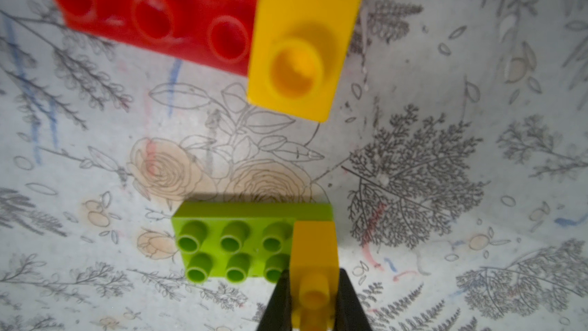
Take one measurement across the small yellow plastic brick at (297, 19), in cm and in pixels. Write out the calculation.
Physical size ~ 1.6 cm
Edges: (256, 9), (351, 33)
Size in the image = sqrt((351 - 256)**2 + (33 - 9)**2) = 98 px
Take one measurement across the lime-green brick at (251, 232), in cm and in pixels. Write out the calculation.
Physical size ~ 3.2 cm
Edges: (251, 276), (252, 203)
Size in the image = sqrt((252 - 251)**2 + (276 - 203)**2) = 73 px
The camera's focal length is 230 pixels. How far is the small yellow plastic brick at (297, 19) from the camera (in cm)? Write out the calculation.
Depth = focal length * physical size / size in the image = 230 * 1.6 / 98 = 3.8 cm
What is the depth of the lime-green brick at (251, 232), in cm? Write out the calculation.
Depth = focal length * physical size / size in the image = 230 * 3.2 / 73 = 10.1 cm
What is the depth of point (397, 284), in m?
0.119
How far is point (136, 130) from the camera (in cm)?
8.5
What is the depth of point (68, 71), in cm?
7.6
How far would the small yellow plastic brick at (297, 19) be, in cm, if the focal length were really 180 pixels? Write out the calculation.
Depth = focal length * physical size / size in the image = 180 * 1.6 / 98 = 2.9 cm
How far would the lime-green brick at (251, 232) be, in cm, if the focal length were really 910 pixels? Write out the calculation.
Depth = focal length * physical size / size in the image = 910 * 3.2 / 73 = 39.9 cm
